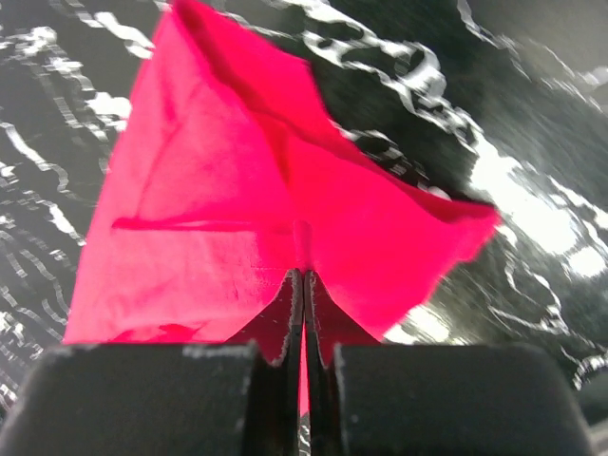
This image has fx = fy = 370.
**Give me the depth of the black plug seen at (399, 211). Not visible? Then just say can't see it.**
can't see it

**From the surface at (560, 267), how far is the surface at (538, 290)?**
I get 1.7 cm.

